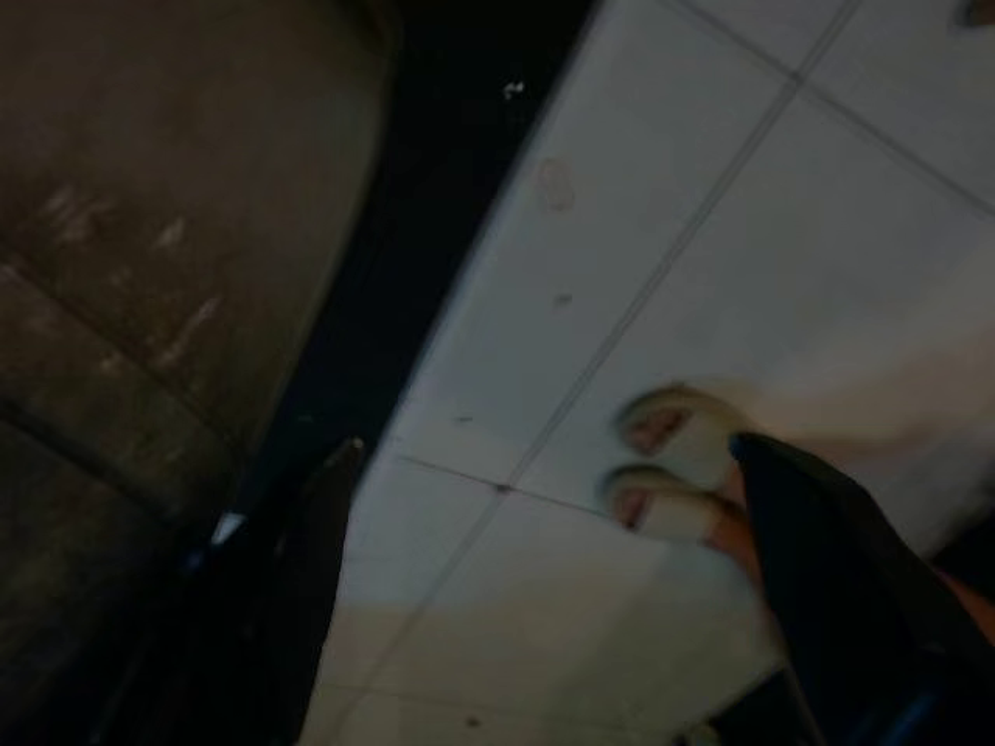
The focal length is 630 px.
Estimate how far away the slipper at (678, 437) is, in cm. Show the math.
Physical span ≈ 11.0 cm
Opposite edges: (661, 466), (705, 393)
Apparent span = √((705 − 661)² + (466 − 393)²) = 85 px
Depth = focal length × physical span / apparent span = 630 × 11.0 / 85 = 81.5 cm
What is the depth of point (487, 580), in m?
0.92
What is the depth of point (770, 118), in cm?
59.1
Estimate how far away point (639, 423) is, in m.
0.78
